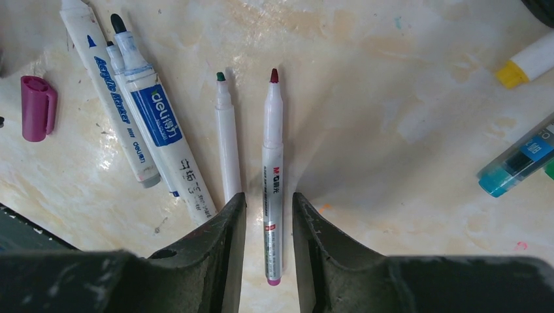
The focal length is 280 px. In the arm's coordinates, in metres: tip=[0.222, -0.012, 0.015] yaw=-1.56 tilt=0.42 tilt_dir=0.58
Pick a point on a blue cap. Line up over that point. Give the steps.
Blue cap: at (497, 182)
Spot straight below the gripper: (269, 197)
Error right in the picture ~ 0.095 m
Error up in the picture ~ 0.029 m
Picture right, in the arm's axes = (cos(yaw), sin(yaw)) = (cos(-1.56), sin(-1.56)) = (0.011, -1.000)
Picture up, in the arm's axes = (-sin(yaw), cos(yaw)) = (1.000, 0.011)
Move = error right * picture right + error up * picture up = 0.095 * (0.011, -1.000) + 0.029 * (1.000, 0.011) = (0.030, -0.095) m
Target = tip + move = (0.222, -0.012) + (0.030, -0.095) = (0.252, -0.107) m
Length of the move = sqrt(0.030**2 + (-0.095)**2) = 0.100 m
Lined up already (within 0.02 m)? 0.100 >= 0.02, so no
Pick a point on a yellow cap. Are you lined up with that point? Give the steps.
Yellow cap: at (510, 75)
Spot straight below the gripper: (269, 197)
Error right in the picture ~ 0.085 m
Error up in the picture ~ 0.070 m
Picture right, in the arm's axes = (cos(yaw), sin(yaw)) = (cos(-1.56), sin(-1.56)) = (0.011, -1.000)
Picture up, in the arm's axes = (-sin(yaw), cos(yaw)) = (1.000, 0.011)
Move = error right * picture right + error up * picture up = 0.085 * (0.011, -1.000) + 0.070 * (1.000, 0.011) = (0.071, -0.084) m
Target = tip + move = (0.222, -0.012) + (0.071, -0.084) = (0.293, -0.096) m
Length of the move = sqrt(0.071**2 + (-0.084)**2) = 0.110 m
Lined up (within 0.02 m)? 0.110 >= 0.02, so no
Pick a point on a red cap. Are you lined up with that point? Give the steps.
Red cap: at (39, 96)
Spot straight below the gripper: (269, 197)
Error right in the picture ~ -0.128 m
Error up in the picture ~ 0.045 m
Picture right, in the arm's axes = (cos(yaw), sin(yaw)) = (cos(-1.56), sin(-1.56)) = (0.011, -1.000)
Picture up, in the arm's axes = (-sin(yaw), cos(yaw)) = (1.000, 0.011)
Move = error right * picture right + error up * picture up = -0.128 * (0.011, -1.000) + 0.045 * (1.000, 0.011) = (0.044, 0.128) m
Target = tip + move = (0.222, -0.012) + (0.044, 0.128) = (0.266, 0.116) m
Length of the move = sqrt(0.044**2 + 0.128**2) = 0.135 m
Lined up (within 0.02 m)? 0.135 >= 0.02, so no
